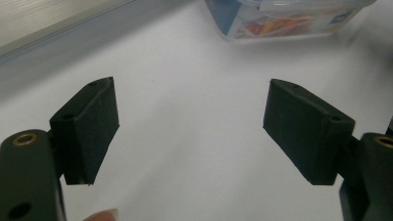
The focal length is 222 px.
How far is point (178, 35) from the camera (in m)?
0.26
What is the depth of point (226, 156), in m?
0.19
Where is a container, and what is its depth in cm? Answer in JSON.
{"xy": [286, 6], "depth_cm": 22.5}
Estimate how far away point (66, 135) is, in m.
0.07
